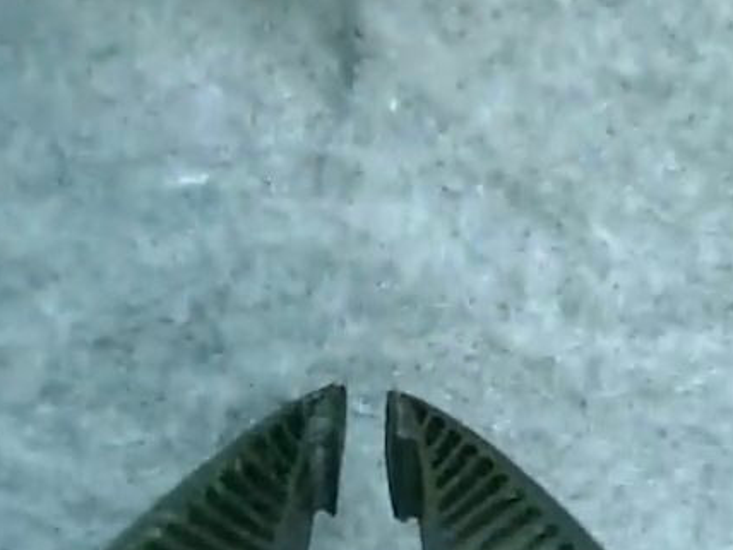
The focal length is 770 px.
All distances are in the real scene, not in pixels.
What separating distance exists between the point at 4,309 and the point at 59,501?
1.28 inches

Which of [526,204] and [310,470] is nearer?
[310,470]

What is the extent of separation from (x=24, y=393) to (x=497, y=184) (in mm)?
87

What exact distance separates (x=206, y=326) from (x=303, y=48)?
5.2 cm

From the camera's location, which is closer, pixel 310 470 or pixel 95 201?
pixel 310 470

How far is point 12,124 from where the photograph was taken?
13.6 cm

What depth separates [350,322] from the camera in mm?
133

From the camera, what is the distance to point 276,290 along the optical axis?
13.3 centimetres

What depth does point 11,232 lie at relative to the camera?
13.4 centimetres

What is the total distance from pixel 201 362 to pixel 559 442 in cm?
6.3

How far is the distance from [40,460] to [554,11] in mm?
118

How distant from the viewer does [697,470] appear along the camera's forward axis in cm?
13.3

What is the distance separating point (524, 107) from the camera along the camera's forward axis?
5.47 inches

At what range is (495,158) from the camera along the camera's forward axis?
13.8 cm

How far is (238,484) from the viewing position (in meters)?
0.102

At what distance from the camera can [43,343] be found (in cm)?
13.1

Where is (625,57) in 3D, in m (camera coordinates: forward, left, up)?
(0.141, -0.048, 0.041)

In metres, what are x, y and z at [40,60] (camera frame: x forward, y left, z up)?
(0.138, 0.056, 0.037)

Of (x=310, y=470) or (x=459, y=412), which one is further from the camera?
(x=459, y=412)

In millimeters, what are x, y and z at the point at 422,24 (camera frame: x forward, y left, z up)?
(140, -10, 46)

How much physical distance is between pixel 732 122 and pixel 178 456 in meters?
0.115
